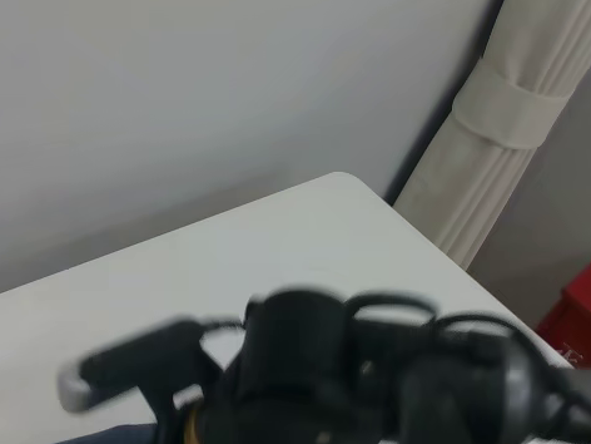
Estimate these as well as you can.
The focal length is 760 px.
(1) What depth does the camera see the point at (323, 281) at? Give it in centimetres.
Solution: around 85.6 centimetres
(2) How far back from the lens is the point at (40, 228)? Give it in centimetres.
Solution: around 83.7 centimetres
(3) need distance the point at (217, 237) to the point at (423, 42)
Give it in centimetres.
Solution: around 48.7 centimetres
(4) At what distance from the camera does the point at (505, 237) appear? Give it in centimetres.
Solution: around 175.3 centimetres
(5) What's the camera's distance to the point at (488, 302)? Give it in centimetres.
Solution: around 92.3 centimetres
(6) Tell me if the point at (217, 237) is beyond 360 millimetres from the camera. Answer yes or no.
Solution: yes
